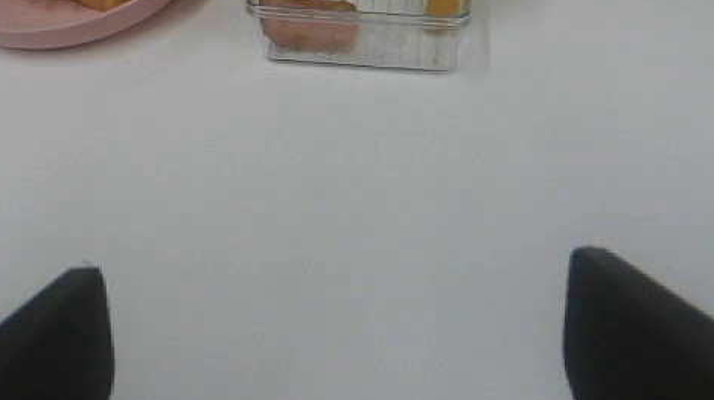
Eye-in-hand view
fingertip-to-plate located at <38, 19> distance: 17.3 inches
